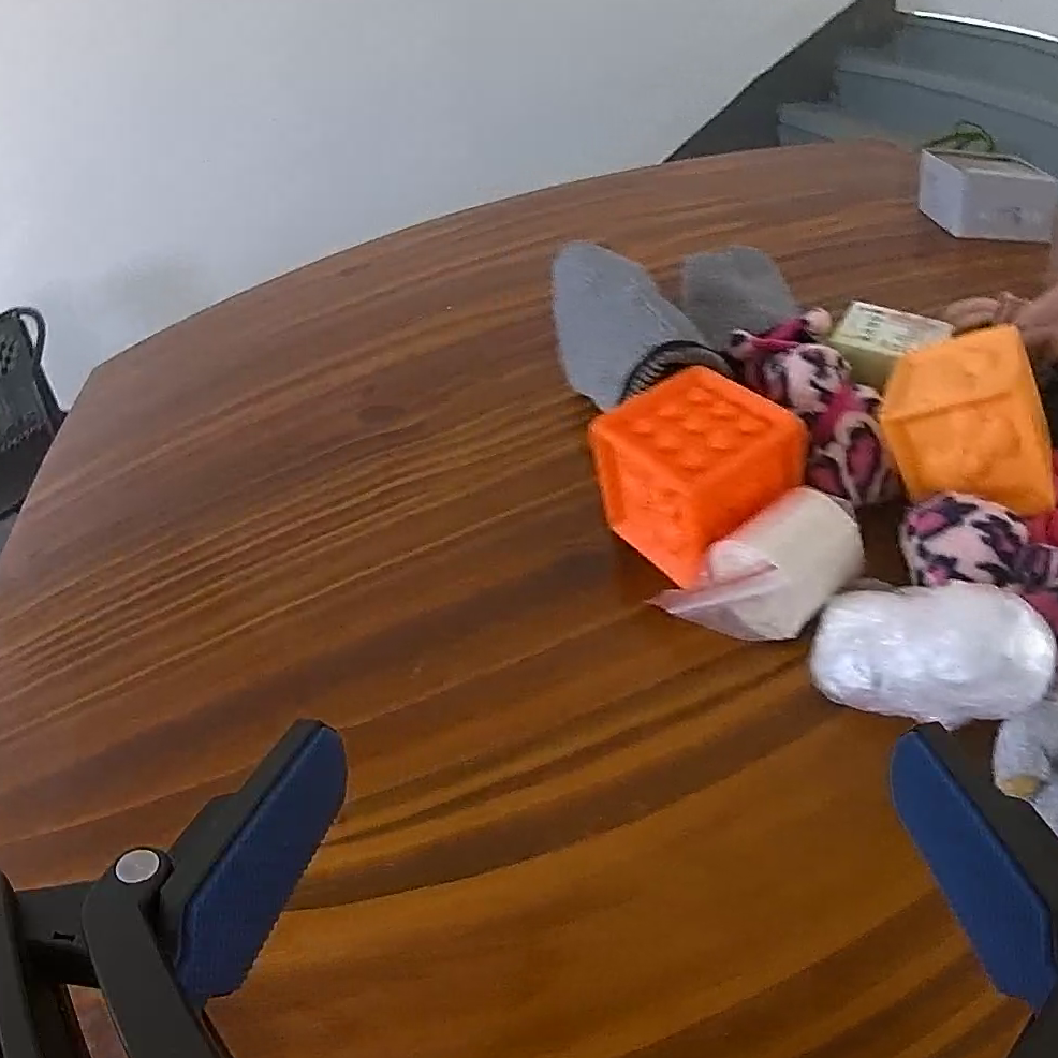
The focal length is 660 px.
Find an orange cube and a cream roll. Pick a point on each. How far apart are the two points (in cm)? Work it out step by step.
Orange cube: pixel (696, 467), depth ≈ 20.0 cm
Cream roll: pixel (792, 562), depth ≈ 18.7 cm
Difference in the image plane ≈ 3.9 cm
Depth difference = 20.0 − 18.7 = 1.3 cm
Total distance = √(difference in the image plane² + depth difference²) = √(3.9² + 1.3²) = 4.1 cm
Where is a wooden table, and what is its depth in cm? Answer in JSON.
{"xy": [388, 531], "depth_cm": 27.2}
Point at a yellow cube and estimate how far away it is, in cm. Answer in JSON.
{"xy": [970, 423], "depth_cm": 19.6}
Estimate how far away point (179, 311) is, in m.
1.469
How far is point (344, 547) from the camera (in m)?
0.269
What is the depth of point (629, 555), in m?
0.246
